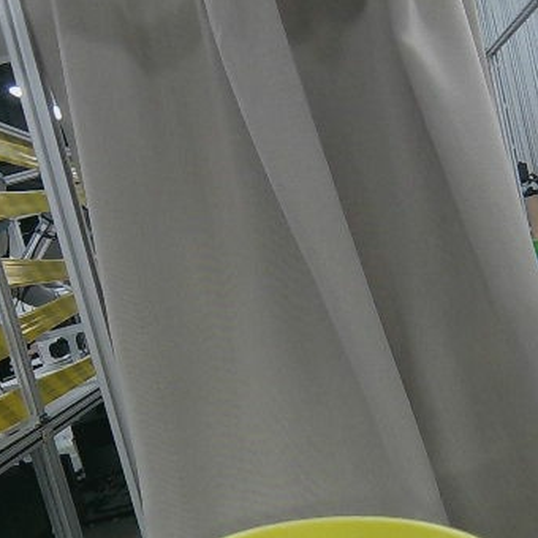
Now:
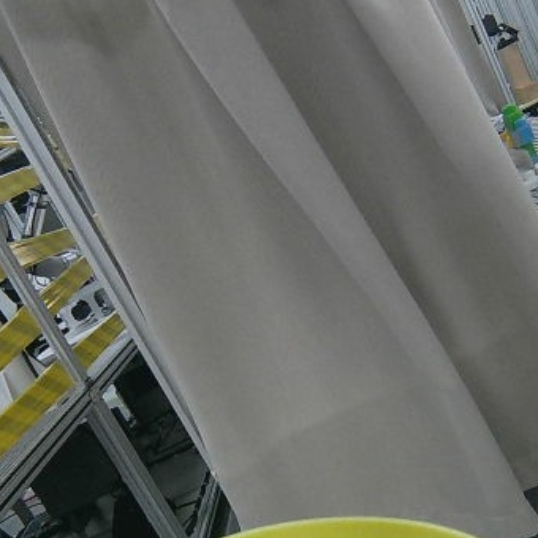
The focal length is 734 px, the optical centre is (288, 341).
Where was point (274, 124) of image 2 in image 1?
[302, 177]
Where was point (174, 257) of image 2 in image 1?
[163, 293]
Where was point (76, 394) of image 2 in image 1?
[27, 428]
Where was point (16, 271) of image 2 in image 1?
[1, 287]
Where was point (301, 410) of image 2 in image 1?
[258, 491]
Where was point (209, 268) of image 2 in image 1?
[197, 314]
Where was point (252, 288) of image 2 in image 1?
[237, 346]
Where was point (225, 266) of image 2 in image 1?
[214, 316]
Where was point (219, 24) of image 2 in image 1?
[269, 64]
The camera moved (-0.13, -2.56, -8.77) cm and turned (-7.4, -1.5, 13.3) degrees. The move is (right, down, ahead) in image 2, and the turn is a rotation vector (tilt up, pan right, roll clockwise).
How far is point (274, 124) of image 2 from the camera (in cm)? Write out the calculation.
In image 1: (302, 177)
Lens distortion: small
Without the rotation = (302, 177) rotated by (7.4, 1.5, -13.3) degrees = (271, 74)
Parallax in y = 74 - 124 = -50 px
Pixels from centre = 74 - 341 = -267 px
Depth = (focal length * move down - pixels from centre * move ahead) / parallax = (734 * (-2.56) - (-267) * (-8.77)) / (-50) = (-1879.04 - 2341.59) / (-50) = -4220.63 / (-50) = 84.4 cm
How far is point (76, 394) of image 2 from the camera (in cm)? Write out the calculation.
In image 1: (27, 428)
Lens distortion: small
Without the rotation = (27, 428) rotated by (7.4, 1.5, -13.3) degrees = (67, 388)
Parallax in x = 67 - 76 = -9 px, too small to triangulate
Depth ~ 213.0 cm
